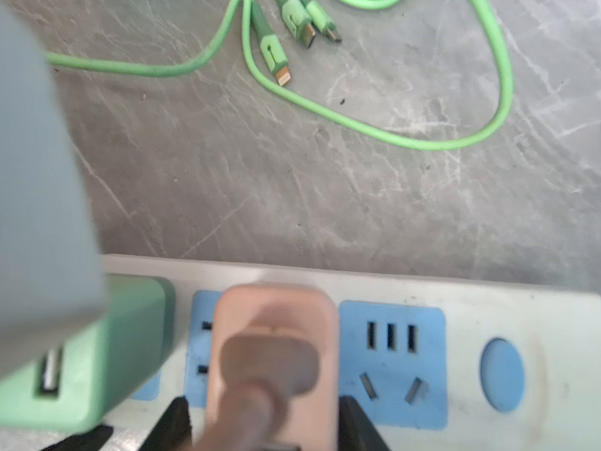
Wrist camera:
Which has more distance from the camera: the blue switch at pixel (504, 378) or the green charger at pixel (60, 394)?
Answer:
the blue switch
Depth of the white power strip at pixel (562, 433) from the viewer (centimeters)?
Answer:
approximately 10.3 cm
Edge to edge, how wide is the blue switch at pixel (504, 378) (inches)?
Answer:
approximately 0.5 in
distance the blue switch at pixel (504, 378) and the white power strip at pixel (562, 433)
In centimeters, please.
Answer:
approximately 2.0 cm
